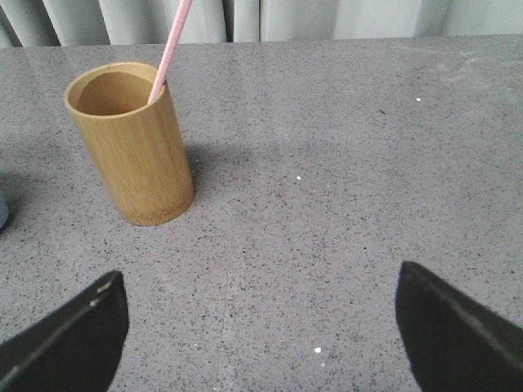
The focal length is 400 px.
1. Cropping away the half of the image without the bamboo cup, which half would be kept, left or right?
Left.
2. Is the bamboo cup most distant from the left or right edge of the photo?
Right.
